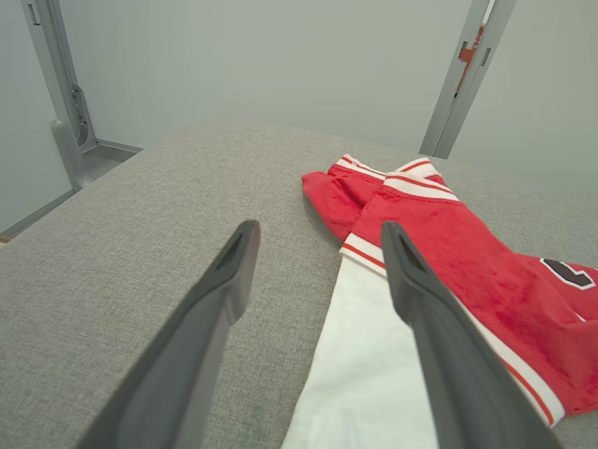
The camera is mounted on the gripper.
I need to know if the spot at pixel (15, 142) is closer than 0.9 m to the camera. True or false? true
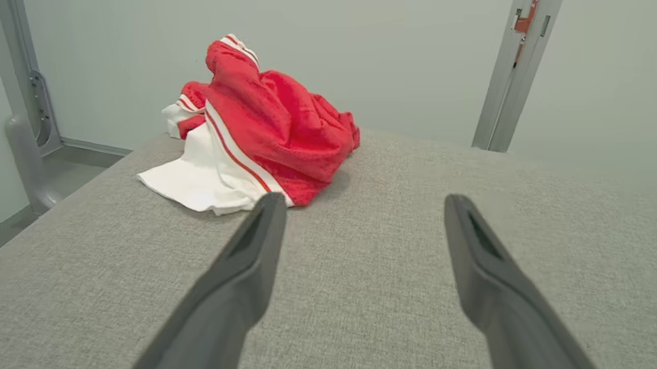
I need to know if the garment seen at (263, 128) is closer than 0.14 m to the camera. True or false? false
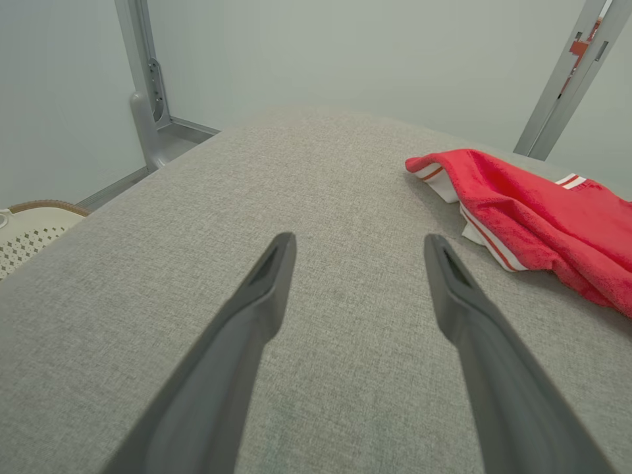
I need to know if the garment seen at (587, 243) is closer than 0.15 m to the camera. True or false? false
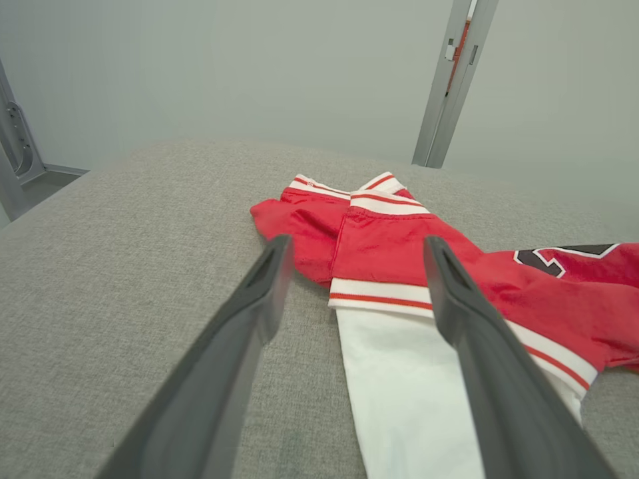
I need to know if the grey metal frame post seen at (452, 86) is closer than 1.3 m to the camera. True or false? true
